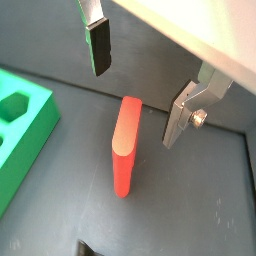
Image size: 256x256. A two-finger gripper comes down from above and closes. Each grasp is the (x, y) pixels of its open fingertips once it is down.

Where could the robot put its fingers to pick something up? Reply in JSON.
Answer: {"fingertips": [[109, 137], [144, 147]]}

